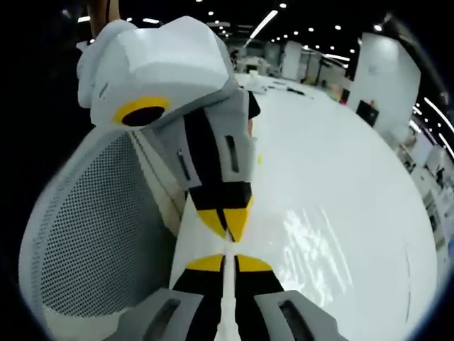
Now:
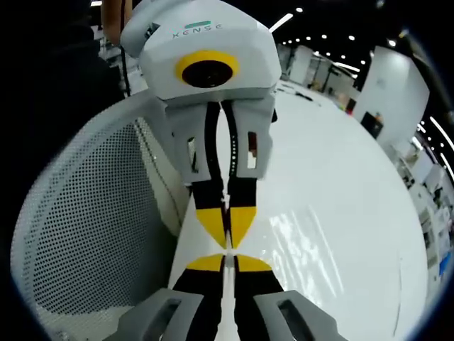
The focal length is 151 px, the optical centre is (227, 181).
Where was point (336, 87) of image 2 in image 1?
[329, 78]
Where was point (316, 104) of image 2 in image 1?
[309, 98]
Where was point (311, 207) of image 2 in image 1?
[313, 200]
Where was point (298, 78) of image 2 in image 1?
[290, 74]
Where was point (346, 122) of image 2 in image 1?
[341, 113]
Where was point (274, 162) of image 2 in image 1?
[272, 159]
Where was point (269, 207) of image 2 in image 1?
[270, 205]
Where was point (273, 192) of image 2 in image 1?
[273, 189]
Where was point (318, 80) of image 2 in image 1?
[311, 74]
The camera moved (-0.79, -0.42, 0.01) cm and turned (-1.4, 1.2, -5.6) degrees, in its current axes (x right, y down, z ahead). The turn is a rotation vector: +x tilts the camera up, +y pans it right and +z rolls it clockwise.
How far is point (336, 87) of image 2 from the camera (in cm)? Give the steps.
Same point in image 1: (329, 78)
Lens distortion: too large to triangulate
Depth by eye: about 324.1 cm
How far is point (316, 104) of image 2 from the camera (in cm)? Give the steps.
Same point in image 1: (309, 98)
Lens distortion: too large to triangulate
Depth by eye: about 79.7 cm
